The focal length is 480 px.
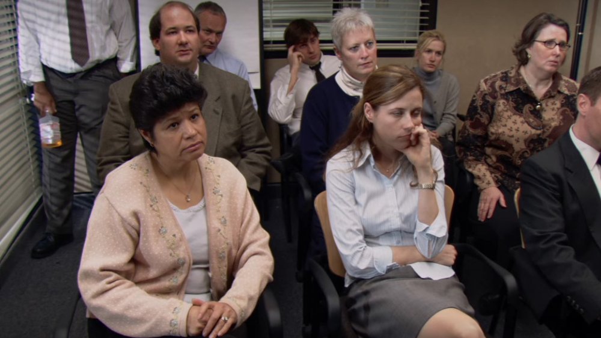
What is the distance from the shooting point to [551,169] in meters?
1.68

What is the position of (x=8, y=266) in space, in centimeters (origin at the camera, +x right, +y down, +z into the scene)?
(-166, 55, 272)

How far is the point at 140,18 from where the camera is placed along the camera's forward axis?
3002 mm

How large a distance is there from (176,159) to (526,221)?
125cm

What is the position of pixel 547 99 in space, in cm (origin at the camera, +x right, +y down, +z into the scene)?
(120, -34, 233)

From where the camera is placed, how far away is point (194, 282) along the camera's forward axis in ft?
4.91

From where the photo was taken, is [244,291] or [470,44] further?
[470,44]

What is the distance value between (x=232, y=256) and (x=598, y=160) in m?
1.33

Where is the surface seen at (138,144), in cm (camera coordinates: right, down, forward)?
(-71, -11, 209)

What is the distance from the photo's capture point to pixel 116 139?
207 centimetres

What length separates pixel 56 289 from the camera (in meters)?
2.56

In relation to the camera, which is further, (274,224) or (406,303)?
(274,224)

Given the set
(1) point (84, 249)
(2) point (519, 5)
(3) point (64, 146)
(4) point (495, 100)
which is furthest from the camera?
(2) point (519, 5)

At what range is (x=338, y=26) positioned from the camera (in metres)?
2.29

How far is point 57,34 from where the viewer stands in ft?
9.07

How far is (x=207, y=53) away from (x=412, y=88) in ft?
5.58

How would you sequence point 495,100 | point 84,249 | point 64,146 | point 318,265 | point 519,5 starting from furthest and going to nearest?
1. point 519,5
2. point 64,146
3. point 495,100
4. point 318,265
5. point 84,249

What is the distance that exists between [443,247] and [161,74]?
1074 mm

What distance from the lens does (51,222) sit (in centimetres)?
299

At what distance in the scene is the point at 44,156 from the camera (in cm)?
294

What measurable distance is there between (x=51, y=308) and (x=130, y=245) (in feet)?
4.51

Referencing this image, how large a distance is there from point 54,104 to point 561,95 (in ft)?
9.03

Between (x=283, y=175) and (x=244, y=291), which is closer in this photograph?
(x=244, y=291)
